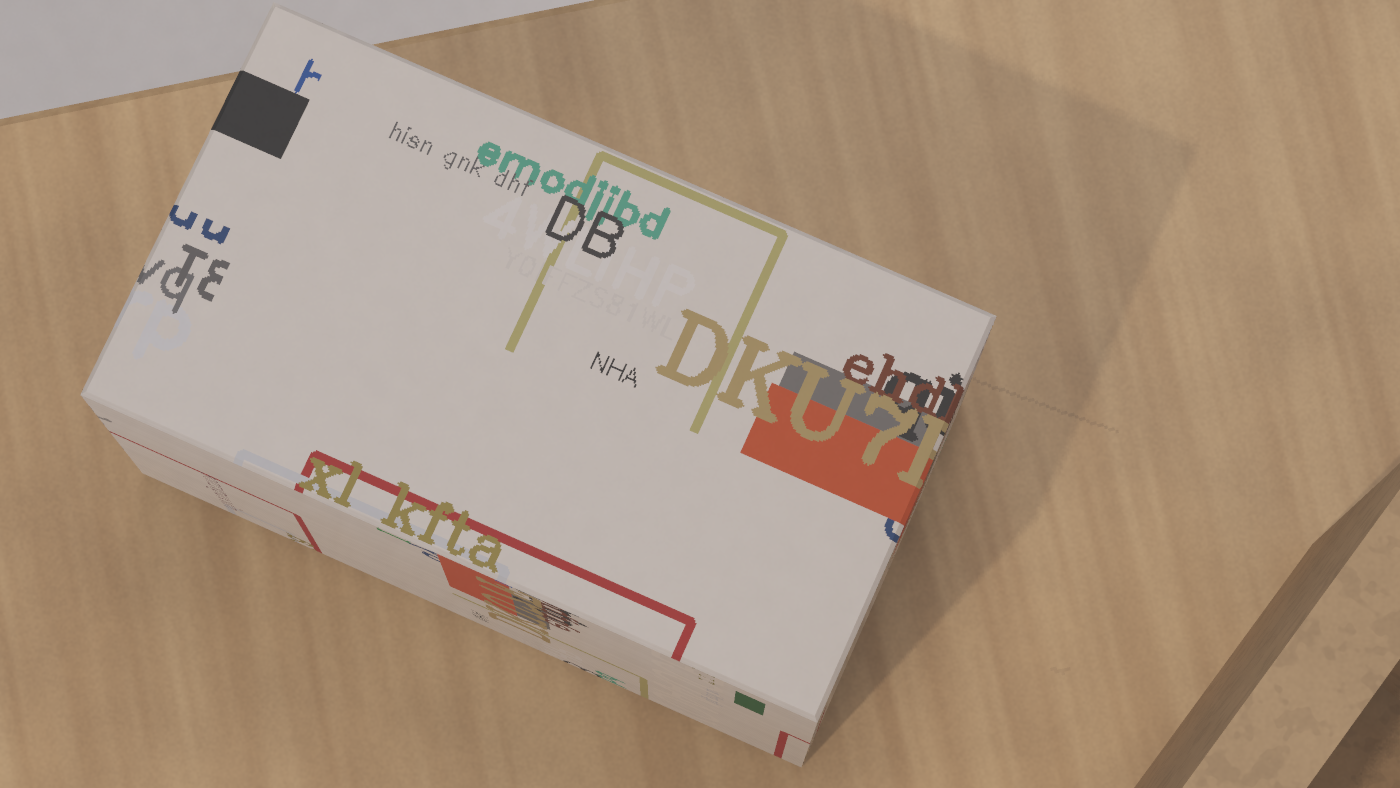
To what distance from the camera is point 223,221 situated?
0.575 metres

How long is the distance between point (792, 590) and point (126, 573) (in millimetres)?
135

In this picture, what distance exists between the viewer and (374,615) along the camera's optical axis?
63.3 cm

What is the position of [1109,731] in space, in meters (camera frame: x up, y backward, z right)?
(-0.059, -0.630, 0.071)

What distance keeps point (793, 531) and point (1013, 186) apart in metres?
0.111

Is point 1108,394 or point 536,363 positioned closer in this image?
point 536,363

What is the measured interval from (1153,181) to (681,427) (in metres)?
0.125

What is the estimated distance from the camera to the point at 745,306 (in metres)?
0.573

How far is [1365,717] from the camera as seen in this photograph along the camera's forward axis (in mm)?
628

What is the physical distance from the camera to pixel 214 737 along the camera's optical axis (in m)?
0.628

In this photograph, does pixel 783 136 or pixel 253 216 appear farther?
pixel 783 136

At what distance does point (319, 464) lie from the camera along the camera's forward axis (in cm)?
56.7

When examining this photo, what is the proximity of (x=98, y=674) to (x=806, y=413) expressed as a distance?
5.65 inches

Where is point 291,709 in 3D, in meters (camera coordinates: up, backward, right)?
(-0.055, -0.629, -0.071)

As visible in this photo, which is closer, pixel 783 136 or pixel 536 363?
pixel 536 363

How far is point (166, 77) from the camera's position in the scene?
4.302 feet

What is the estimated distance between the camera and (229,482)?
0.594m

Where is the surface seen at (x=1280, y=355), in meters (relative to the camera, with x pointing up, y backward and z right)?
(0.007, -0.644, 0.103)

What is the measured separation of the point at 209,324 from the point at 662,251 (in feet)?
0.238

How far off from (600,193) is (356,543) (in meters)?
0.073

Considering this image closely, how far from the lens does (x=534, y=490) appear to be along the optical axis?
566 millimetres
